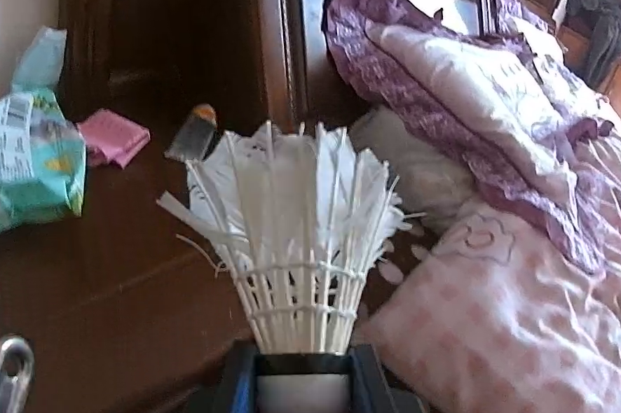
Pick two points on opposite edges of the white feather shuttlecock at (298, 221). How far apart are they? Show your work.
Actual size ≈ 5.8 cm
Opposite edges: (239, 136), (357, 306)
Size in the image = sqrt((357 - 239)^2 + (306 - 136)^2) = 207 px
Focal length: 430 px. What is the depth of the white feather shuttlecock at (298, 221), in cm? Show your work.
Depth = focal length * actual size / size in the image = 430 * 5.8 / 207 = 12.0 cm
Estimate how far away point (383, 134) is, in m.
0.537
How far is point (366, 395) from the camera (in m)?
0.096
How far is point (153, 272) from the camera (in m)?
0.308
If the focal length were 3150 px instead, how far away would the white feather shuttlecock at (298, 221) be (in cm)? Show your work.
Depth = focal length * actual size / size in the image = 3150 * 5.8 / 207 = 88.3 cm
